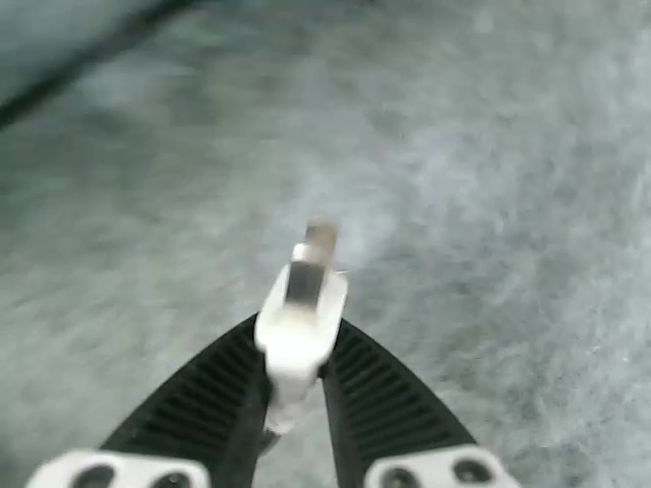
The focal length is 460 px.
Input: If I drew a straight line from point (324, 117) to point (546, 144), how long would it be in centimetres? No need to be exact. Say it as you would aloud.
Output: seven centimetres
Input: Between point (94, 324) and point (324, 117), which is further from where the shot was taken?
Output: point (94, 324)
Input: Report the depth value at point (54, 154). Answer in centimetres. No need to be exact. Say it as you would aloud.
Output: fourteen centimetres
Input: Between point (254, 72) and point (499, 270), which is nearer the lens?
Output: point (254, 72)
